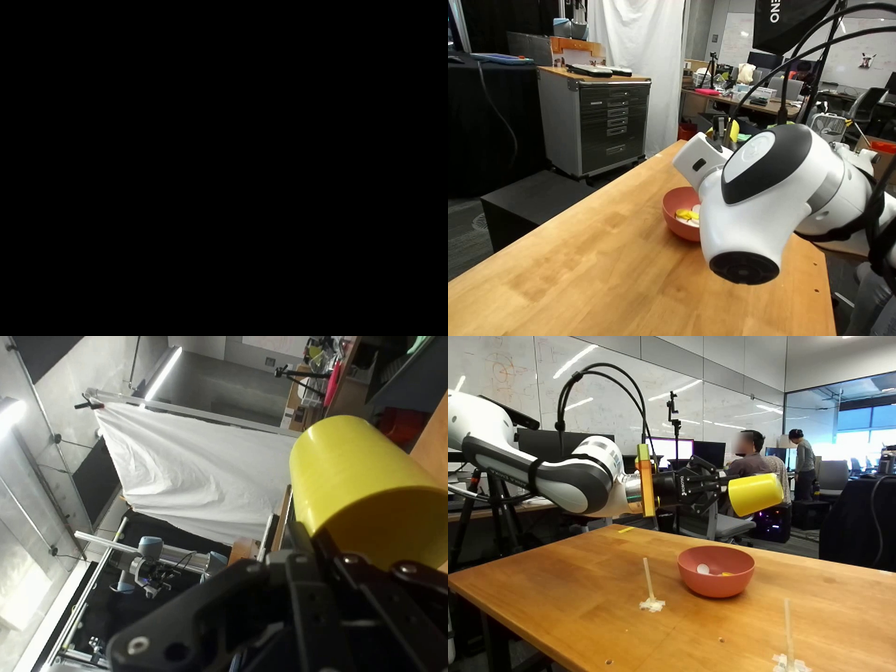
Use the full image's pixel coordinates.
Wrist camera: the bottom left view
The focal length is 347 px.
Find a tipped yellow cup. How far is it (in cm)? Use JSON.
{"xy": [360, 467], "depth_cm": 15.4}
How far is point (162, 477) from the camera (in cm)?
255.1
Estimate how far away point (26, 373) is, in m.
3.719
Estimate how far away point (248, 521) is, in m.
2.512
